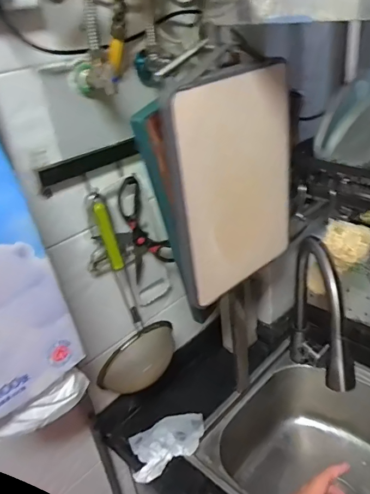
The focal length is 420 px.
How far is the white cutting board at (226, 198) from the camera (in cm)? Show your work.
Edges: (222, 70), (245, 279)
Physical size: about 31.5 cm
Size in pixels = sqrt((245 - 222)^2 + (279 - 70)^2) = 210 px
Distance = focal length * physical size / size in pixels = 420 * 31.5 / 210 = 63.0 cm
